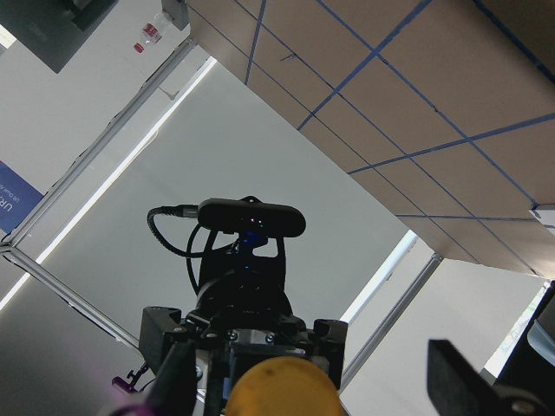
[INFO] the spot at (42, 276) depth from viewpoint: 1.3 meters
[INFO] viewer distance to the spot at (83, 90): 2.4 meters
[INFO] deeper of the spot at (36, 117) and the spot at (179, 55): the spot at (36, 117)
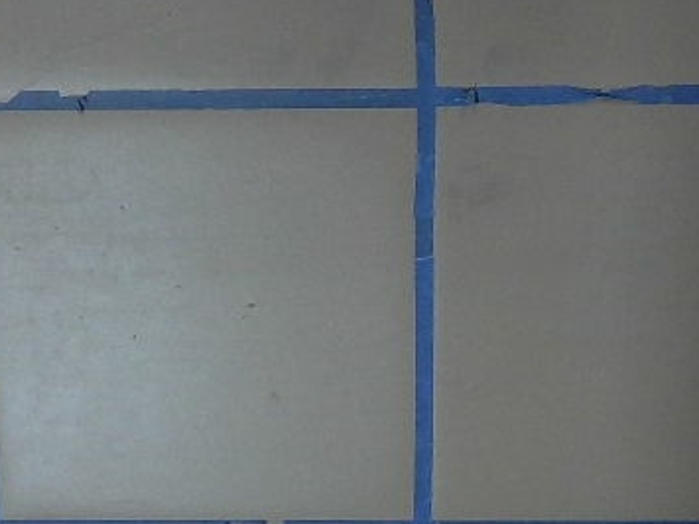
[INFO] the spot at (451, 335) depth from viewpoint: 0.5 meters
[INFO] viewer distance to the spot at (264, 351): 0.5 meters
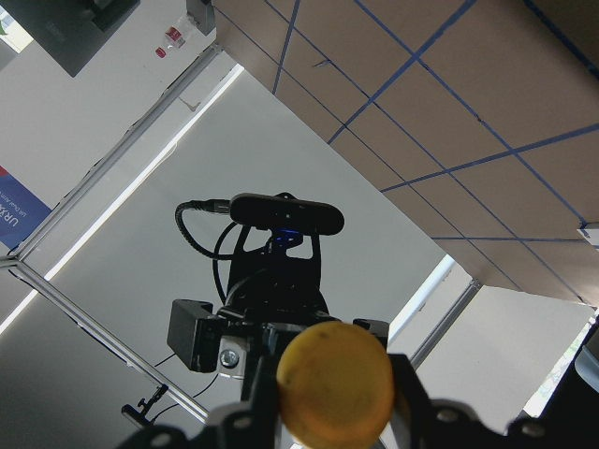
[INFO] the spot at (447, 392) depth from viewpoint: 2.7 meters
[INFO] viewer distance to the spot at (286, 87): 1.3 meters
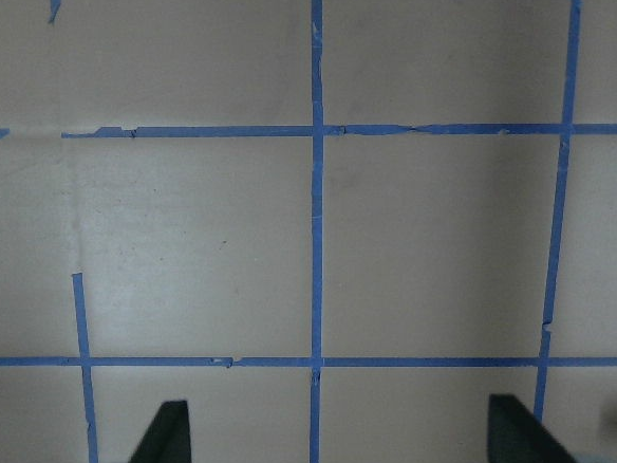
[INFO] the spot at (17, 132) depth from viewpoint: 0.5 meters
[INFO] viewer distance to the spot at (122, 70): 0.5 meters
